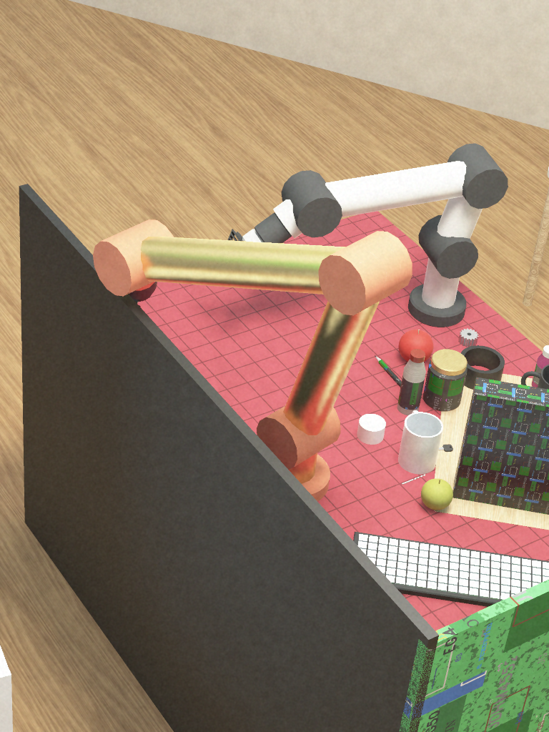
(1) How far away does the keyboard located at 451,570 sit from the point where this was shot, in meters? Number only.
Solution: 2.88
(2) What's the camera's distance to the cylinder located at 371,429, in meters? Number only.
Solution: 3.14
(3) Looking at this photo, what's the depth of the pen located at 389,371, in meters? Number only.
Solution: 3.34
